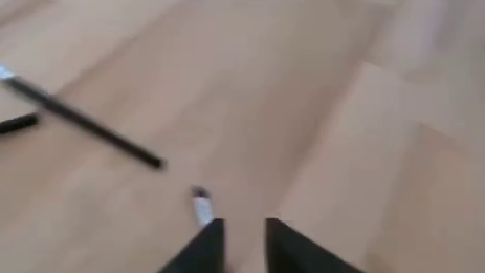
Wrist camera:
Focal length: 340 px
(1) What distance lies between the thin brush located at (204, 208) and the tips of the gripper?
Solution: roughly 5.4 centimeters
